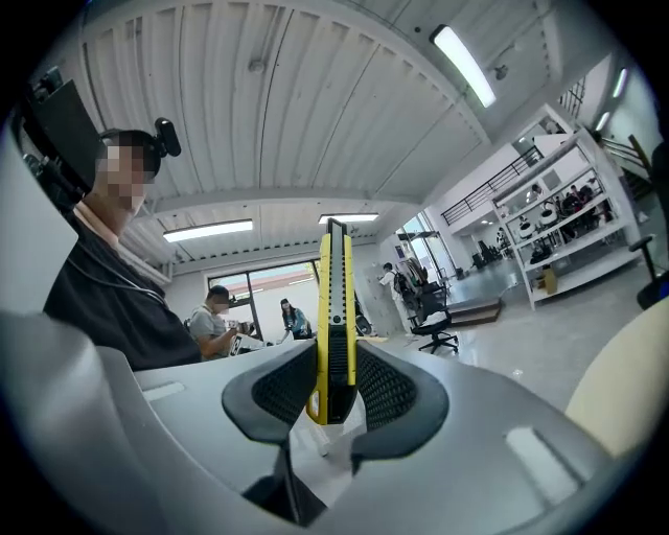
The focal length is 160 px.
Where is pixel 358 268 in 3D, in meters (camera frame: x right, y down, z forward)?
(0.608, 0.088, 4.418)

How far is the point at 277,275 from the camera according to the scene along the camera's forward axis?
3.72 meters

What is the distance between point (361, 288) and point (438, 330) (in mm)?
2251

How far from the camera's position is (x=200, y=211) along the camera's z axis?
1720mm

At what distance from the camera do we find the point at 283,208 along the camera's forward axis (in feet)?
7.84

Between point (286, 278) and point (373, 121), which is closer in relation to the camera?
point (373, 121)

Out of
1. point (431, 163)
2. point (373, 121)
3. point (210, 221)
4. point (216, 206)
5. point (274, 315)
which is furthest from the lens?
point (274, 315)

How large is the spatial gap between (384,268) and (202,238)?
3.77 m

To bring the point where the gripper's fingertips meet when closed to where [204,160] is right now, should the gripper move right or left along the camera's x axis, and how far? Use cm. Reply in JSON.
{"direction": "left", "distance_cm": 134.6}

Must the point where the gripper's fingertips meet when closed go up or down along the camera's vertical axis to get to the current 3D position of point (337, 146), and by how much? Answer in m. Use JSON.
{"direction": "up", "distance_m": 1.462}

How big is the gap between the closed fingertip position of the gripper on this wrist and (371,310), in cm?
399.2

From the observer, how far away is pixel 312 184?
2.10 m

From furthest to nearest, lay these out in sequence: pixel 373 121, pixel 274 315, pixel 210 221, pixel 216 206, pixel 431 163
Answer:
1. pixel 274 315
2. pixel 431 163
3. pixel 210 221
4. pixel 216 206
5. pixel 373 121

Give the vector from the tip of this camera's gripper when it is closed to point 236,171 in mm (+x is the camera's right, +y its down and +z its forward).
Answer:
(-1130, -1116, 1363)

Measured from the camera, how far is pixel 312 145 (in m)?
1.51

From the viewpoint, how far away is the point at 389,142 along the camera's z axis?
1.72 meters

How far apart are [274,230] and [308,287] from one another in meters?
1.73

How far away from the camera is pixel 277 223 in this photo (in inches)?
106.54

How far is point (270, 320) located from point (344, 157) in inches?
135.63

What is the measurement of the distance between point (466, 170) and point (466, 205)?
5.80 metres

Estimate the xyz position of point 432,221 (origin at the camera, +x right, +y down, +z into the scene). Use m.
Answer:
(4.834, -2.222, 7.111)

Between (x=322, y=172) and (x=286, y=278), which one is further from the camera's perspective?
(x=286, y=278)

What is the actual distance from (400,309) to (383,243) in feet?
8.26

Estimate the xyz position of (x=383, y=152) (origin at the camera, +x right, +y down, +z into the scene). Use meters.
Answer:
(0.643, -1.560, 1.859)

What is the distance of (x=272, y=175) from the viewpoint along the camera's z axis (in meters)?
1.71

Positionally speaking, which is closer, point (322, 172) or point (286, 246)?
point (322, 172)

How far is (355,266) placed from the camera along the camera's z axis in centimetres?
440.4
